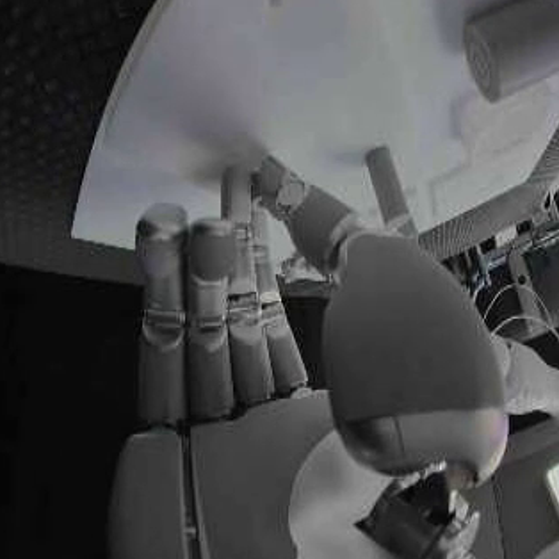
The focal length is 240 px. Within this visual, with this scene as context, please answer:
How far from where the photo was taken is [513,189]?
0.248 meters

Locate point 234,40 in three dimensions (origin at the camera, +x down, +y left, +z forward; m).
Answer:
(-0.068, 0.019, 0.068)

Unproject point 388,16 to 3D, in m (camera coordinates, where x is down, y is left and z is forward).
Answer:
(-0.084, -0.041, 0.065)

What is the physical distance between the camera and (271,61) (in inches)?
3.08

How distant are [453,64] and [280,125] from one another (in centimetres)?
9.7

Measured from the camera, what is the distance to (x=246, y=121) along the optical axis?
104 millimetres

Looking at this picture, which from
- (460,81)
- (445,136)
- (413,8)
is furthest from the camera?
(445,136)

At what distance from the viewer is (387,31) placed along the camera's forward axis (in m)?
0.070

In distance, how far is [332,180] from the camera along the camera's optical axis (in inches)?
6.34

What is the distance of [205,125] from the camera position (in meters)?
0.100

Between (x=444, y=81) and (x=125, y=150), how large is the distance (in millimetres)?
170

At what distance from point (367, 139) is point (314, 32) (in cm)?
7.3

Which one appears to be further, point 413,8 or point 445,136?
point 445,136

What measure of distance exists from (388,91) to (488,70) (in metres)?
0.051

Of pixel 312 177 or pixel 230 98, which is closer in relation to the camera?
pixel 230 98

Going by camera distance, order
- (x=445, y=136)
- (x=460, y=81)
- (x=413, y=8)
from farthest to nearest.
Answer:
(x=445, y=136)
(x=460, y=81)
(x=413, y=8)

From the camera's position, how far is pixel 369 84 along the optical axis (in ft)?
0.310

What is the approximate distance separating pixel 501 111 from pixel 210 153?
198 millimetres

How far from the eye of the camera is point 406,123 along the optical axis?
121mm

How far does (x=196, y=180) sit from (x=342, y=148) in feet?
0.292

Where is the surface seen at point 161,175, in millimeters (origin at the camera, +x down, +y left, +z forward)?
(-45, 67, 120)

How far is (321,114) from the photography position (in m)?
0.108

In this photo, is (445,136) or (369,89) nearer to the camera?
(369,89)
